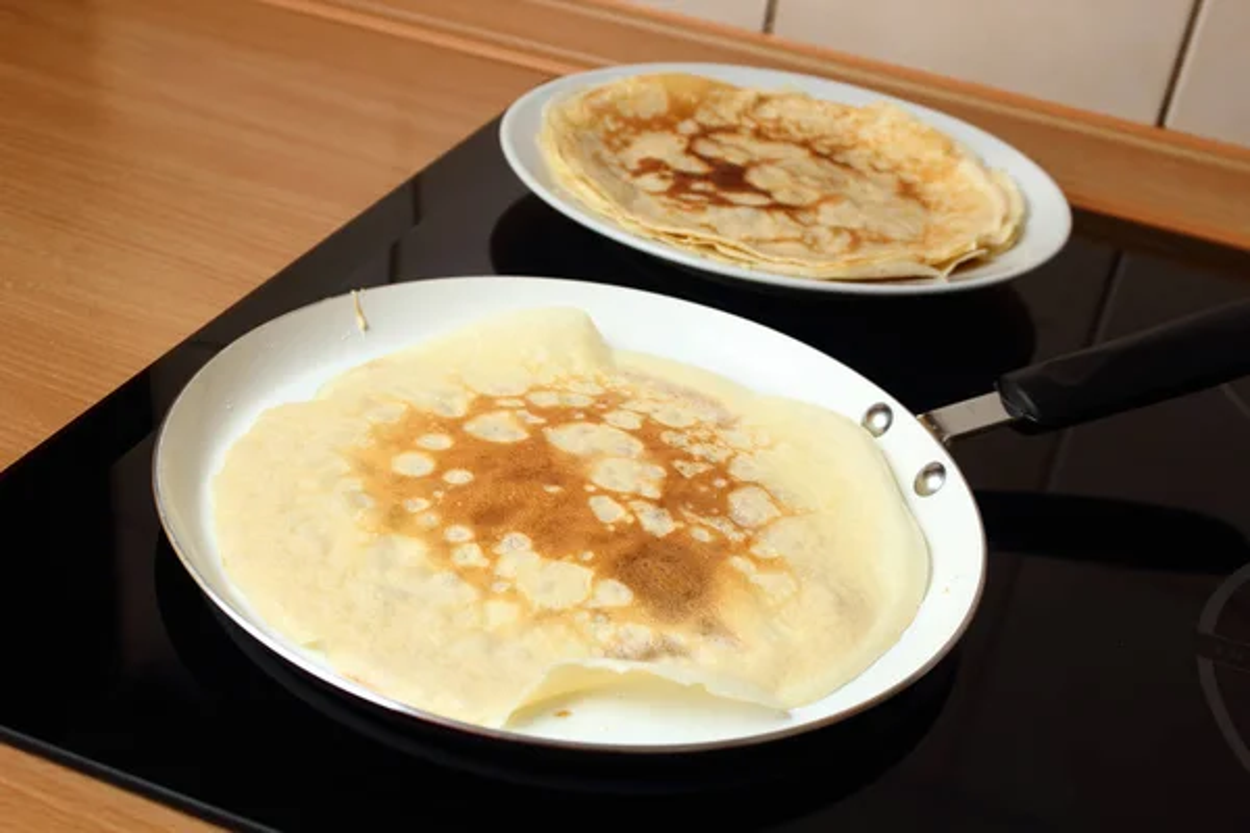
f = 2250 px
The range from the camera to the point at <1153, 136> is 46 inches.
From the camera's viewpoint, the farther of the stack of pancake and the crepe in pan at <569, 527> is the stack of pancake.
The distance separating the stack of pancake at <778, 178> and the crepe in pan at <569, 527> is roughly 13 inches.
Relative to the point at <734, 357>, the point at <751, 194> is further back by 6 inches.
